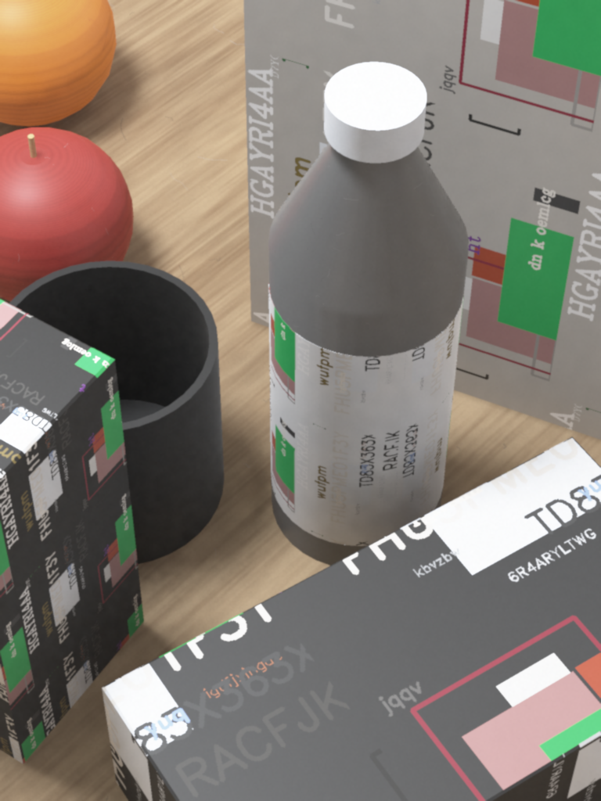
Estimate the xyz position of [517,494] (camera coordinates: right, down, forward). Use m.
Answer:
(0.073, 0.032, 0.617)

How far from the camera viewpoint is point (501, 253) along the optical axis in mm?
660

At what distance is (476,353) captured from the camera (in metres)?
0.705

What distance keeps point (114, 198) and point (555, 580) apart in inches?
9.63

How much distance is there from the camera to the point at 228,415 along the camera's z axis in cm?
71.9

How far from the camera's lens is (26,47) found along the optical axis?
0.771m

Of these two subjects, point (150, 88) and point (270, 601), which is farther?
point (150, 88)

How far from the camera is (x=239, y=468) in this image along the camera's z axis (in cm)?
70.3

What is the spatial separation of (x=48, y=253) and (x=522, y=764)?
0.282 meters

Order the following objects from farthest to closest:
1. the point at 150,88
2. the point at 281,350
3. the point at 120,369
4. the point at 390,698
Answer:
the point at 150,88 → the point at 120,369 → the point at 281,350 → the point at 390,698

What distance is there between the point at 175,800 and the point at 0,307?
0.158 metres

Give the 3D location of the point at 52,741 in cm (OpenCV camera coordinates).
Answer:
(-8.5, 11.7, 62.8)

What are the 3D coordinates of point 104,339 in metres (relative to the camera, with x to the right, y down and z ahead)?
(-0.074, -0.023, 0.690)

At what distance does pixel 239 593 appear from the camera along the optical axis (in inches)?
26.24

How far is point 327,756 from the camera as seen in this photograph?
554 mm

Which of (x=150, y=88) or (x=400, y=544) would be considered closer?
(x=400, y=544)

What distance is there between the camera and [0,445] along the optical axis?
52.5 centimetres

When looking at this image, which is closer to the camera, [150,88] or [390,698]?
[390,698]

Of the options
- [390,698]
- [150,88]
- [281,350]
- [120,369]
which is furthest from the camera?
[150,88]

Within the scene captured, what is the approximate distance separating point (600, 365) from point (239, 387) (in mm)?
144

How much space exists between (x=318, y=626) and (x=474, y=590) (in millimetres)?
52

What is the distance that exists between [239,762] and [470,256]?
8.42 inches

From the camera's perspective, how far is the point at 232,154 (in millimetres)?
814
